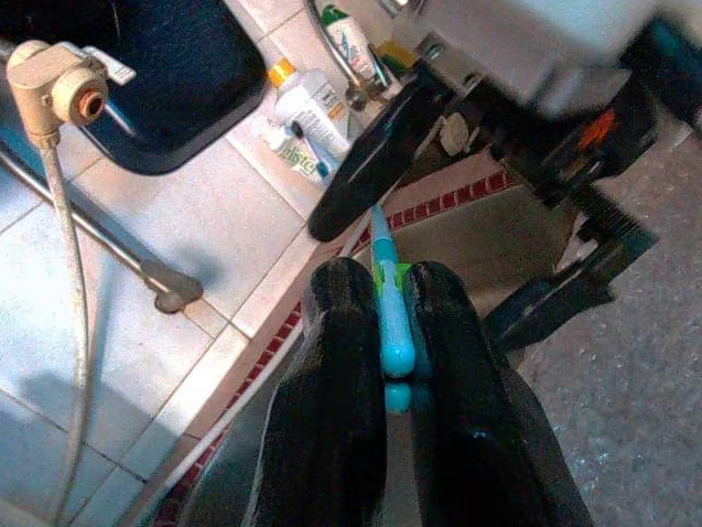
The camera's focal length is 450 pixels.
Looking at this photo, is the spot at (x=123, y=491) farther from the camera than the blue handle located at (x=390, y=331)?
yes
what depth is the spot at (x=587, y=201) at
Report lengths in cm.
13.4
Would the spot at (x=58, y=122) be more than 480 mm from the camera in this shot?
no
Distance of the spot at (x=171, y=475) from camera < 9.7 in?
no
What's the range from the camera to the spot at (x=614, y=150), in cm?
13.1
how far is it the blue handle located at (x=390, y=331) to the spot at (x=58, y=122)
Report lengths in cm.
34.2
